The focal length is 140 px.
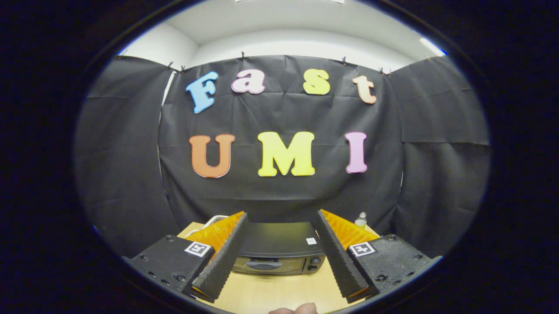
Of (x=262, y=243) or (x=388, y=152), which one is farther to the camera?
(x=388, y=152)

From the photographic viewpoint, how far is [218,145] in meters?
0.80

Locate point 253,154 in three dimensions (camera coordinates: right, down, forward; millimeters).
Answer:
(-180, -32, 818)

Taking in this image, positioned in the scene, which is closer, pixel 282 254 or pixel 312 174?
pixel 282 254

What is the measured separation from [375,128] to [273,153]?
2.401ft

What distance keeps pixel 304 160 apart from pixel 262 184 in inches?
11.72

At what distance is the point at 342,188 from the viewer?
827 mm

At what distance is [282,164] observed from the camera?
82.6cm

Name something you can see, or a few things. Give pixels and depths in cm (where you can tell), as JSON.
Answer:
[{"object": "oven", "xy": [280, 249], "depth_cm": 34.5}, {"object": "bottle", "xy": [361, 219], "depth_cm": 51.2}, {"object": "wooden table", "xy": [280, 292]}]

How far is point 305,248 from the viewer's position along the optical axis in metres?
0.35

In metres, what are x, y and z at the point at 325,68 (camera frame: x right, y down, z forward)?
(0.318, -0.797, 0.818)

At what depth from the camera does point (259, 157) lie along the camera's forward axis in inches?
32.32

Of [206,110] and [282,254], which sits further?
[206,110]

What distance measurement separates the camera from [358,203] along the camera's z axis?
82.7cm

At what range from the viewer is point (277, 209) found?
0.80 meters

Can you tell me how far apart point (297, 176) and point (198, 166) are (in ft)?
2.06

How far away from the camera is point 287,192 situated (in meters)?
0.81

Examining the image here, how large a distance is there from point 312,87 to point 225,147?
28.26 inches
